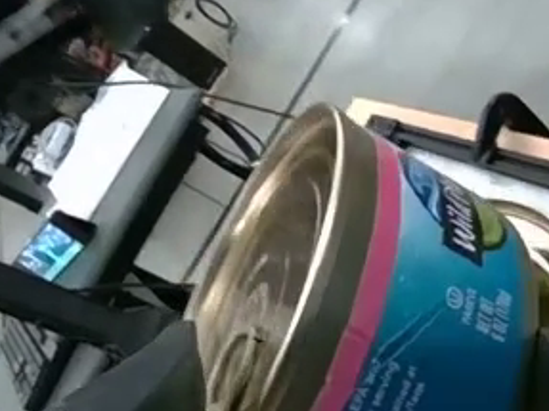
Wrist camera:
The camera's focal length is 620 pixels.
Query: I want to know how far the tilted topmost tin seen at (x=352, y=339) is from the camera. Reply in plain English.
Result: Roughly 9.1 cm from the viewpoint.
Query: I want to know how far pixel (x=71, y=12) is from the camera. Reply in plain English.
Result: Roughly 30.1 cm from the viewpoint.
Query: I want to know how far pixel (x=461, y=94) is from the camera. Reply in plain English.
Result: Roughly 211.8 cm from the viewpoint.
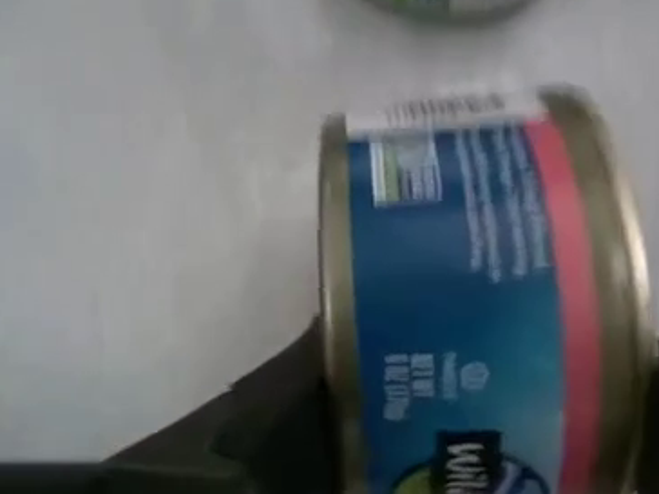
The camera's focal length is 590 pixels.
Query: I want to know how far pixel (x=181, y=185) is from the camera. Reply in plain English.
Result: Roughly 18.1 cm from the viewpoint.
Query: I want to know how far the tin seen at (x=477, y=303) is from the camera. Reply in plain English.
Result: Roughly 7.6 cm from the viewpoint.
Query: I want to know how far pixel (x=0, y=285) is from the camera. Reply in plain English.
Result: Roughly 17.3 cm from the viewpoint.
